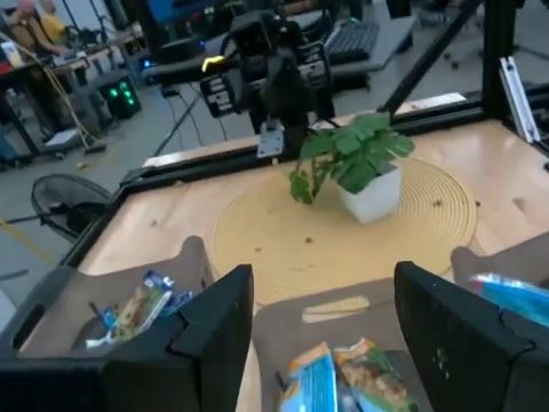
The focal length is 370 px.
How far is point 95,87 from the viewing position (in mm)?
4403

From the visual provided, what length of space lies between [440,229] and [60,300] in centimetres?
46.7

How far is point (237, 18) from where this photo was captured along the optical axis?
50.4cm

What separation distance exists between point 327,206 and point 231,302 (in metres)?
0.483

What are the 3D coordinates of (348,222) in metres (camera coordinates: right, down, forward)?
(0.102, 0.023, 0.509)

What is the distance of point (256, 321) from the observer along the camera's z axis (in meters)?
0.305

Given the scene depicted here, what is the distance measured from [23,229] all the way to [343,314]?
330.4 centimetres

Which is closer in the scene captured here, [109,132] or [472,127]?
[472,127]

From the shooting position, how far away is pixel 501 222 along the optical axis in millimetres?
439

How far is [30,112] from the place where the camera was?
4.326 meters

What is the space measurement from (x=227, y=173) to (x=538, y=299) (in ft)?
1.885

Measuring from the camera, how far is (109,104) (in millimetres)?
4613

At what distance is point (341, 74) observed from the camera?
0.972 meters

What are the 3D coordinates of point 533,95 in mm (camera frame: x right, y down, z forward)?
(484, -207, 672)

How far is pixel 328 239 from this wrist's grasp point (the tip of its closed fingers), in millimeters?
386

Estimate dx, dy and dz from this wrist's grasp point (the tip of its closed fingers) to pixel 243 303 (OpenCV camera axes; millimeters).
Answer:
(-21, 4, -19)

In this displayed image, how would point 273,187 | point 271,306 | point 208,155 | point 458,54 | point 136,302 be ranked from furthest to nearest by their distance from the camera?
point 458,54 → point 208,155 → point 273,187 → point 136,302 → point 271,306

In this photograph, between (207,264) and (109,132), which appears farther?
(109,132)

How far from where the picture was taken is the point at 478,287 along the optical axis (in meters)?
0.305

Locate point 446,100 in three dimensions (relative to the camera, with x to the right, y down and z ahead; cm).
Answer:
(37.6, -23.1, 79.4)

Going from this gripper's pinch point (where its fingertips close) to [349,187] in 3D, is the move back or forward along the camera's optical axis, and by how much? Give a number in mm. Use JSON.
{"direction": "forward", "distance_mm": 321}

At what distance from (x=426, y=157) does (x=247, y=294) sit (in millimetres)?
590

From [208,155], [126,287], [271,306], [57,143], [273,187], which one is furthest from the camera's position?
[57,143]

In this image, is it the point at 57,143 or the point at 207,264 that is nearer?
the point at 207,264

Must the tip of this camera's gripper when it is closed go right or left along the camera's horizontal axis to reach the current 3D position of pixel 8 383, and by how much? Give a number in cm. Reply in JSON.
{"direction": "left", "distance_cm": 4.0}

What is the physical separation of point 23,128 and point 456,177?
178.97 inches

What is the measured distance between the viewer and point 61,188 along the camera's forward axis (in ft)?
6.315
